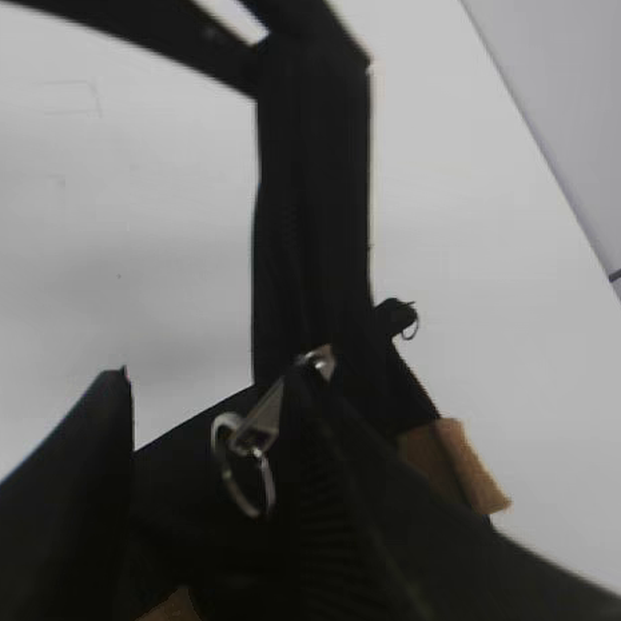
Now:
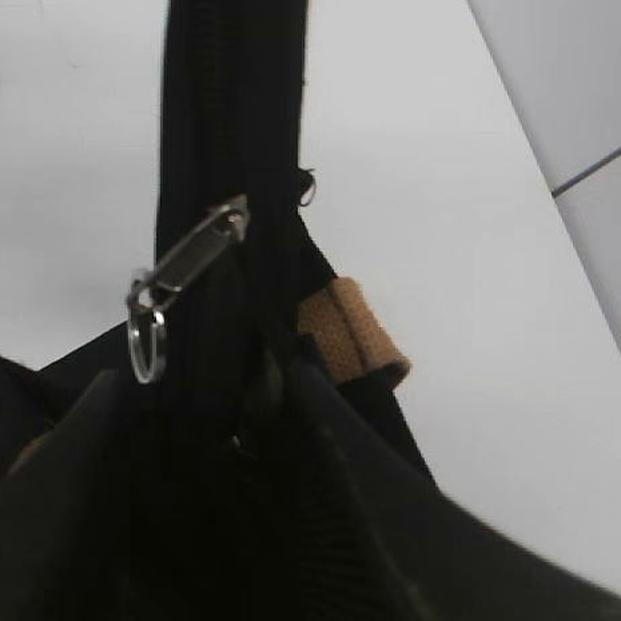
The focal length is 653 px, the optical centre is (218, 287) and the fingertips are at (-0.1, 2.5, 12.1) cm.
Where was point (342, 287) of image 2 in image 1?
[446, 429]
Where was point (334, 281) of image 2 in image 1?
[437, 421]
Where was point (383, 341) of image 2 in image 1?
[489, 487]
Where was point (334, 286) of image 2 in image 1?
[437, 427]
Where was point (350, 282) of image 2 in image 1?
[454, 423]
